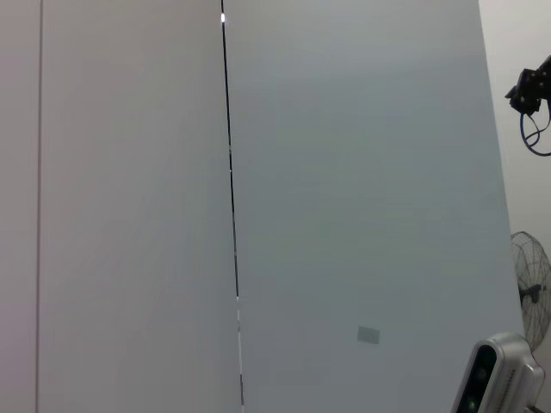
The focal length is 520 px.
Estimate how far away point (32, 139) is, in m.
0.462
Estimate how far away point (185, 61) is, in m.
0.752
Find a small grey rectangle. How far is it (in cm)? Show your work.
Position in the image: (366, 335)
Edges: (357, 333), (379, 337)
Span in pixels = √((379 - 357)² + (337 - 333)²) = 22 px
Actual span ≈ 3.1 cm
Depth = focal length · actual span / span in pixels = 520 · 3.1 / 22 = 73.3 cm
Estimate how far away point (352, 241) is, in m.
0.771
